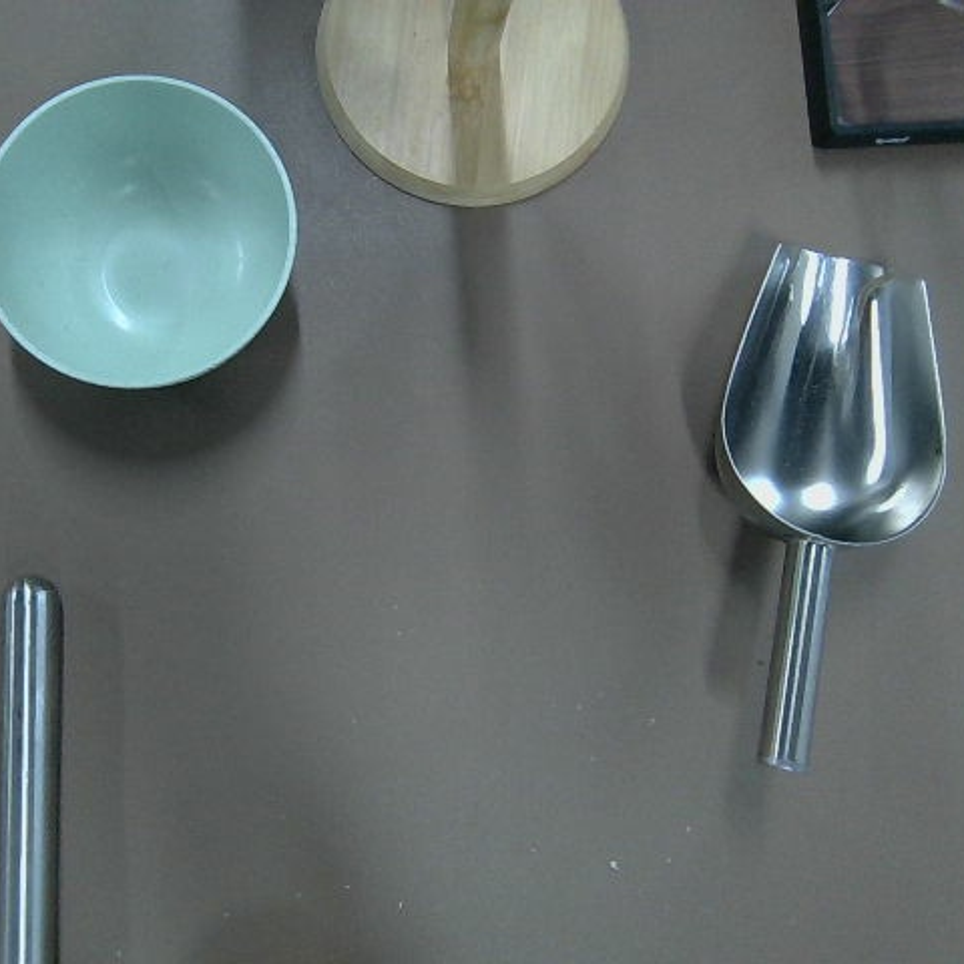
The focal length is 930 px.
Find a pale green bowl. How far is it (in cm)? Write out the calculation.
Location: (137, 205)
Edge pixels: (135, 77), (135, 386)
Span in the image = 386 - 77 = 309 px
Real span ≈ 13.2 cm
Distance = focal length × real span / span in the image = 930 × 13.2 / 309 = 39.7 cm
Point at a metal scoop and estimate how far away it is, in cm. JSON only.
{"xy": [828, 440], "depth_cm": 41.2}
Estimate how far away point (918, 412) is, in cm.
40.4
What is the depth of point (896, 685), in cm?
42.5
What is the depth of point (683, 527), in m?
0.432
